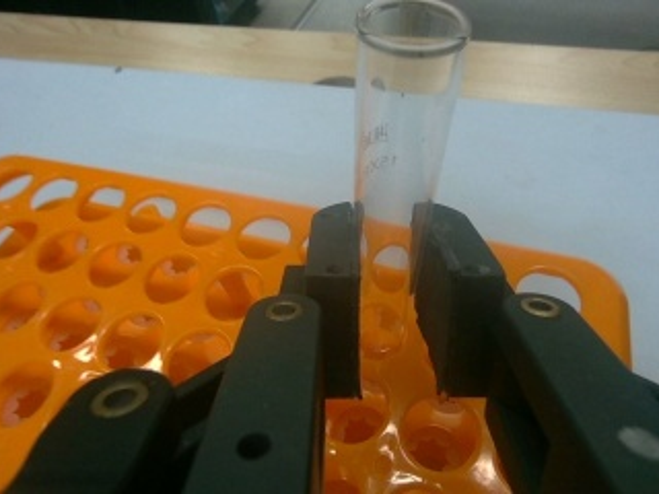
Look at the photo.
Pixel (495,410) vs pixel (145,291), which is nearer the lens?
pixel (495,410)
Relative to the camera, is pixel (157,311) nearer than pixel (511,99)? Yes or no?
yes
Please compare pixel (54,305) and pixel (489,188) and say which is nearer to the camera.
pixel (54,305)
From the camera, how far is pixel (50,192)?
7.2 inches
distance from pixel (489,188) to pixel (50,192)?
7.6 inches
I want to know how far pixel (54,305) is from pixel (157,311).
1.4 inches
How far is pixel (145,291) located from pixel (495,410)?
4.4 inches
